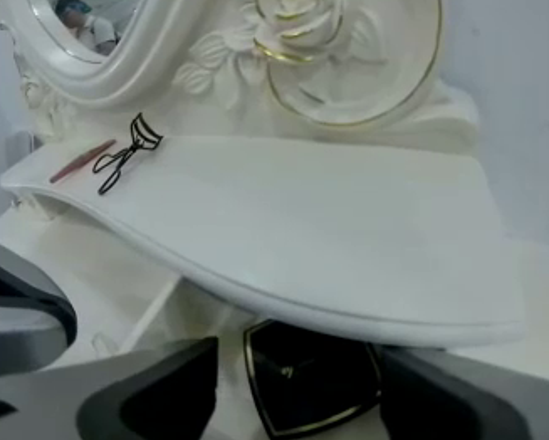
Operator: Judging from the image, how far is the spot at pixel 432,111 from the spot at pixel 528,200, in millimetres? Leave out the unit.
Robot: 131
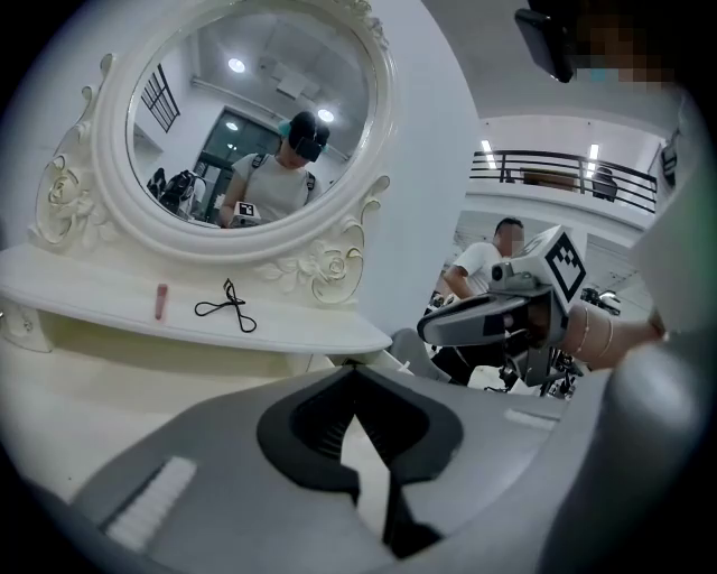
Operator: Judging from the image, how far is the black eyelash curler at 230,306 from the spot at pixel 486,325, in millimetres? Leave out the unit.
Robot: 298
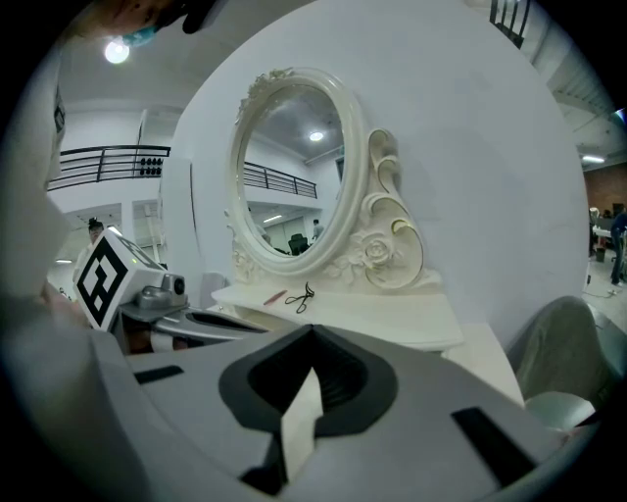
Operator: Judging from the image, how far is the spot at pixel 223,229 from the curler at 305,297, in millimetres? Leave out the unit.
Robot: 642
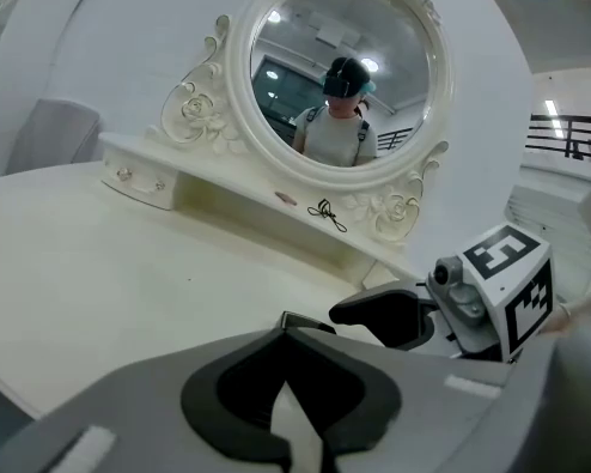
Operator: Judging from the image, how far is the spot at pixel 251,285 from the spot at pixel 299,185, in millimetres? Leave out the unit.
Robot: 247
